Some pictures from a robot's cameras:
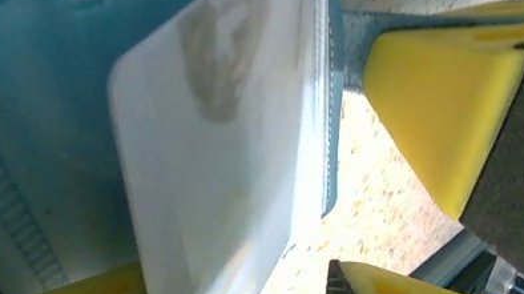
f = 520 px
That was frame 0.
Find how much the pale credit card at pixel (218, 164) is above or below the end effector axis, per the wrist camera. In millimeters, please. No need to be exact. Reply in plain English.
Jog 23 millimeters up.
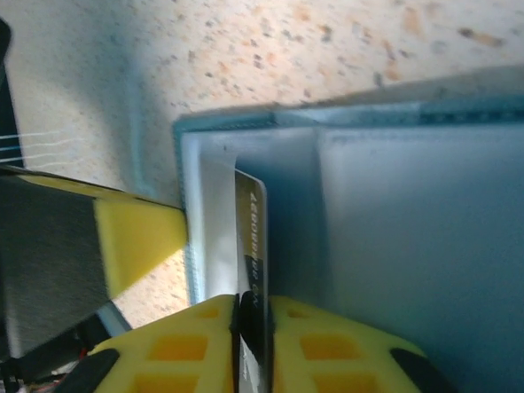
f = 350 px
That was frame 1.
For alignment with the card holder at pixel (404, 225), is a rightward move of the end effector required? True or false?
True
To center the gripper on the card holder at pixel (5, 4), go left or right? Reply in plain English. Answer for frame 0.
It's left for the card holder at pixel (5, 4).
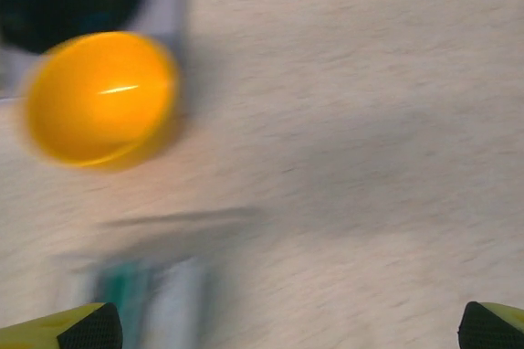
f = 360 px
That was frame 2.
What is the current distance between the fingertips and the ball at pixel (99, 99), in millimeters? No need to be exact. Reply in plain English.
Close to 270 millimeters.
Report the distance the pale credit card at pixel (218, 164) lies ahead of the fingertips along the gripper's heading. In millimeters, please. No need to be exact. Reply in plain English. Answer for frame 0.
Something like 5 millimeters.
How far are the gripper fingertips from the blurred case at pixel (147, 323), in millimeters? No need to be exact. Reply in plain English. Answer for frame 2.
Estimated at 189 millimeters.
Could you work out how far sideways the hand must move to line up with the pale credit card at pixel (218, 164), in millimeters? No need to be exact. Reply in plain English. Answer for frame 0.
About 6 millimeters left.
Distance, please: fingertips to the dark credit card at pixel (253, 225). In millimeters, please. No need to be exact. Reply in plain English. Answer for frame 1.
About 26 millimeters from the dark credit card at pixel (253, 225).
